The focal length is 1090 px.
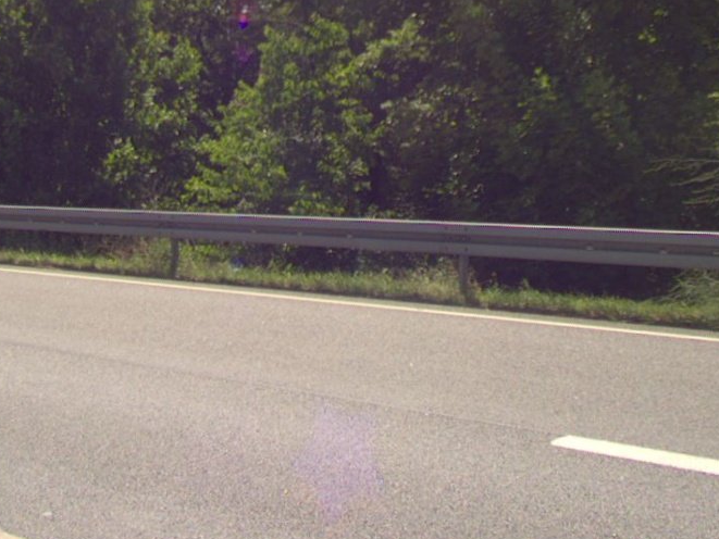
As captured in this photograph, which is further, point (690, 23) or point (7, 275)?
point (690, 23)

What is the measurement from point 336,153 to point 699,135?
19.9ft

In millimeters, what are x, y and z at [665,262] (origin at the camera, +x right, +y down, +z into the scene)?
(2628, -84, 9879)

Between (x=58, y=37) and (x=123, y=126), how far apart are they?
6.55 feet

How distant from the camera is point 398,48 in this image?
20344 mm

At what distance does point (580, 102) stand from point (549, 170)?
1.64m

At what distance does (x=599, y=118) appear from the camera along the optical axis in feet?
49.9

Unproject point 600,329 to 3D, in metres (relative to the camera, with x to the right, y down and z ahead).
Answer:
(1.96, 0.46, 9.36)

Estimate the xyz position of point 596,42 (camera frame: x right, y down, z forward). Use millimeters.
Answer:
(3400, -3201, 15960)

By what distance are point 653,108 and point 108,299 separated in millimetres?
7923

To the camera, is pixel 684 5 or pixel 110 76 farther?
pixel 110 76

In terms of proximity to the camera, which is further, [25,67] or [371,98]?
[371,98]

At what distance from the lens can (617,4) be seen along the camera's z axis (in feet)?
47.0

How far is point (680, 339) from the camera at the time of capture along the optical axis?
8943mm

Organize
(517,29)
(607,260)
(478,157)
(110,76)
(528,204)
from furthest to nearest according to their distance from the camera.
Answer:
(110,76) > (517,29) > (478,157) > (528,204) > (607,260)

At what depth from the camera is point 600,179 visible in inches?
604

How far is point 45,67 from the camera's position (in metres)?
19.7

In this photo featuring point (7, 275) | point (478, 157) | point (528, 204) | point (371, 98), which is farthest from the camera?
point (371, 98)

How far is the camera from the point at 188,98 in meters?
22.4

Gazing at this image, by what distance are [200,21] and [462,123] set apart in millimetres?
13495

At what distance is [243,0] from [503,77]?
447 inches

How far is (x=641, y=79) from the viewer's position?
50.9ft

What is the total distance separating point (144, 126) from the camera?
20.1m
